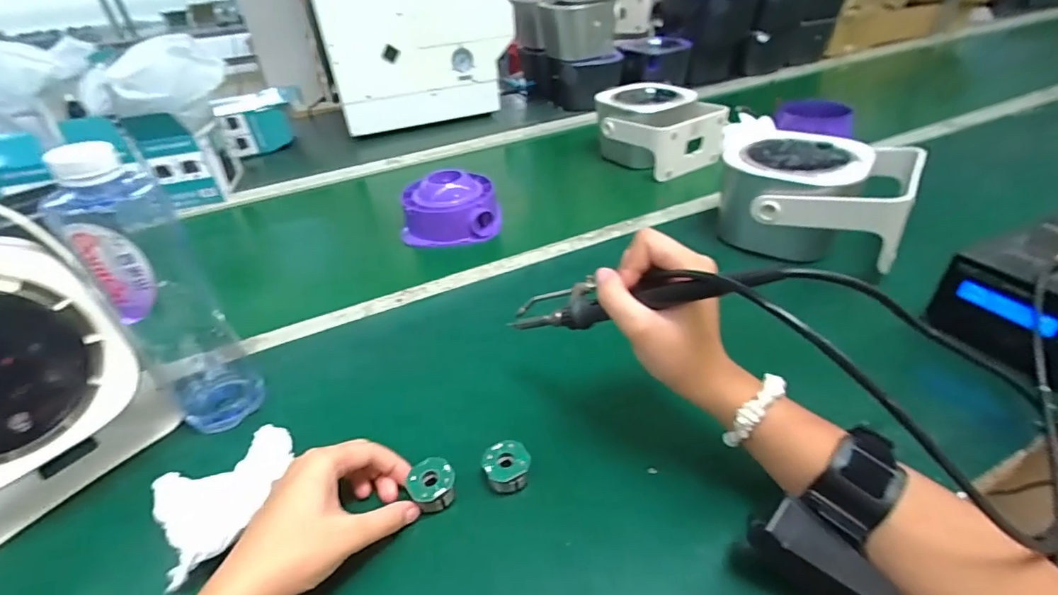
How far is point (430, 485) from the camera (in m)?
0.327
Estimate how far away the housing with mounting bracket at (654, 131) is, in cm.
81.7
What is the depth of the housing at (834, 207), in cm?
55.8
